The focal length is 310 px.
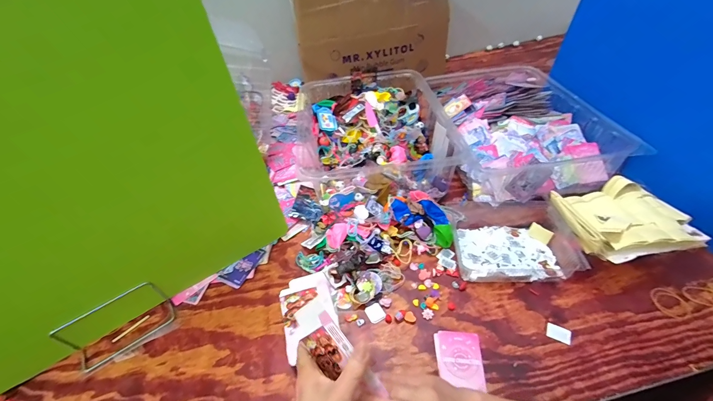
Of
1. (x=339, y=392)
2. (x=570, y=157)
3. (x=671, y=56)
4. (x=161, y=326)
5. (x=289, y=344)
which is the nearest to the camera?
(x=339, y=392)

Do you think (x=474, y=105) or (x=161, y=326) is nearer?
(x=161, y=326)

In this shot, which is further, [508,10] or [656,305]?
[508,10]

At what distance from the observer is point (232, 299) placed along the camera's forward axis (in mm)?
578

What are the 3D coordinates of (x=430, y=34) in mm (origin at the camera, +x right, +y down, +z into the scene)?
(237, -530, 984)

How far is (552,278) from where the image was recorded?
1.781 ft

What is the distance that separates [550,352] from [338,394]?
0.355 metres

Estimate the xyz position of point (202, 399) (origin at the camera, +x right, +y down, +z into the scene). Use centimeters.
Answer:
(-23.3, 30.2, 46.6)

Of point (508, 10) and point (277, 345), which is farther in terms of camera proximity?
point (508, 10)

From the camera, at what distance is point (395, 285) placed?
1.869 ft

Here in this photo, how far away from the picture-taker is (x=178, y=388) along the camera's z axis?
480 mm

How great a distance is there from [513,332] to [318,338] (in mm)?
321

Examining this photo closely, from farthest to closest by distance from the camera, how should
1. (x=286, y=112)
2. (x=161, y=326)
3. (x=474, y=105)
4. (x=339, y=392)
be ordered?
(x=286, y=112), (x=474, y=105), (x=161, y=326), (x=339, y=392)

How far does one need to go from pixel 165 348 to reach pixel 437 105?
741mm

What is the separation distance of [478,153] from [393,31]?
1.685ft

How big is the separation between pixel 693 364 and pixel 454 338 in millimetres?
326

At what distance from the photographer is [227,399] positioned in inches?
18.23

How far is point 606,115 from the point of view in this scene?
66.2 centimetres

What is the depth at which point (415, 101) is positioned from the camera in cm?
80.9

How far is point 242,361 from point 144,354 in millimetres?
174

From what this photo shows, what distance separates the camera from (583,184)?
64.5cm

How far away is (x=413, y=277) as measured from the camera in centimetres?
57.7

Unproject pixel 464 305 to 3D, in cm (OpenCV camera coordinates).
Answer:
(18.6, 18.0, 53.0)
